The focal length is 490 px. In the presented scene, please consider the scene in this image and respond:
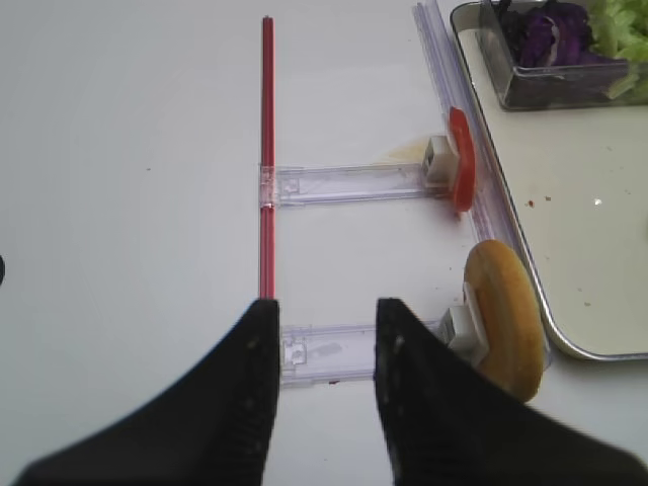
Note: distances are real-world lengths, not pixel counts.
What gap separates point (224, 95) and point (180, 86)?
4.5 cm

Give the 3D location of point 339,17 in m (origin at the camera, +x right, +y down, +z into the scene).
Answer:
(0.016, -0.216, 0.533)

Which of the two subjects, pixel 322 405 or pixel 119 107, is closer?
pixel 322 405

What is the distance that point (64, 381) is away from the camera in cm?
32.7

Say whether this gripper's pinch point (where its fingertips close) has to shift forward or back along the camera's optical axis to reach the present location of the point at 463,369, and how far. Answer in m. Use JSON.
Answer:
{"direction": "back", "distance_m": 0.037}

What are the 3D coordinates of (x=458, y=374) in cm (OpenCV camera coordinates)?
(2.2, 2.5, 8.2)

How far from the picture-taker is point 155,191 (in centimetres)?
41.0

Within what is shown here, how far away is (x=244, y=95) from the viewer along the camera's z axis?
1.542 feet

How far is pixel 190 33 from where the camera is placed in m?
0.522

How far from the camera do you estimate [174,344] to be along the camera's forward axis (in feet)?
1.111

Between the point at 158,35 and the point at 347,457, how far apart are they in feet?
1.451

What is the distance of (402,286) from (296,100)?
0.209 m

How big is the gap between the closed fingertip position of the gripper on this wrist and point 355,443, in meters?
0.212

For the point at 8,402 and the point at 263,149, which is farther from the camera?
the point at 263,149

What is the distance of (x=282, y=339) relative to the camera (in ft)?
1.112

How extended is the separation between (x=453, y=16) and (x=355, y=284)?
0.979 feet

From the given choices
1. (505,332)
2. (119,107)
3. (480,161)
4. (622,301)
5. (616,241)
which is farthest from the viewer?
(119,107)

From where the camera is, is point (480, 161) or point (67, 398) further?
point (480, 161)

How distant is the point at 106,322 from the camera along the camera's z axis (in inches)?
13.73

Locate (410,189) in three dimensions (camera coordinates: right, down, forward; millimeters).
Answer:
(70, -25, 407)

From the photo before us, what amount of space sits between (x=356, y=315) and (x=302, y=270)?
5.3 cm

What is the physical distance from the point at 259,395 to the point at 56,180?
15.57 inches

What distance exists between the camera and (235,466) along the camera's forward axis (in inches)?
2.62

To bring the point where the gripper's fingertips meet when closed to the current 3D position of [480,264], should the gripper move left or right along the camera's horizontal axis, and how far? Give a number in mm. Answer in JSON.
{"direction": "right", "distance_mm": 90}

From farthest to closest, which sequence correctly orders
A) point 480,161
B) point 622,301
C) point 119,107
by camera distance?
point 119,107, point 480,161, point 622,301

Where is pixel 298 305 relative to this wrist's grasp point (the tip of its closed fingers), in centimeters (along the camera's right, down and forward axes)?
(-2.0, 3.3, 23.2)

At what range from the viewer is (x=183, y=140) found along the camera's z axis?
1.447 ft
